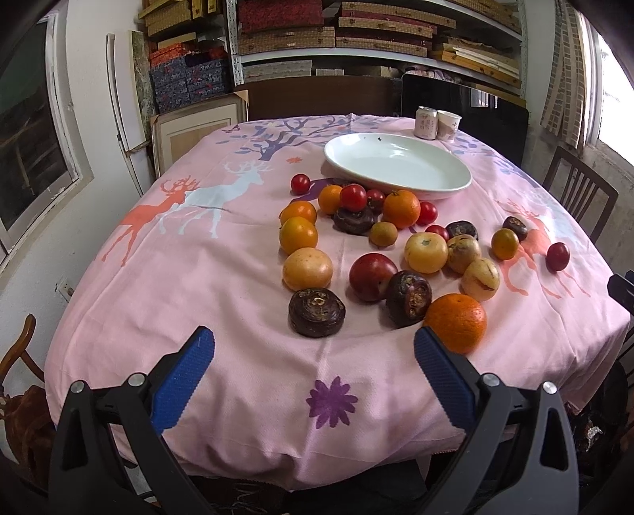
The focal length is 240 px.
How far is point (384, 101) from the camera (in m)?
1.14
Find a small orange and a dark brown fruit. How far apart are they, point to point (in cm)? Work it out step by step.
Small orange: pixel (329, 201), depth ~ 28.1 cm
Dark brown fruit: pixel (316, 311), depth ~ 17.2 cm
Offset in the image plane ~ 10.8 cm
Depth offset = 28.1 - 17.2 = 10.9 cm
Distance = sqrt(offset in the image plane**2 + depth offset**2) = sqrt(10.8**2 + 10.9**2) = 15.3 cm
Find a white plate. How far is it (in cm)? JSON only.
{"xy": [384, 161], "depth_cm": 41.0}
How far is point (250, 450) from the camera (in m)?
0.12
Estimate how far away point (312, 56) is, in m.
1.03
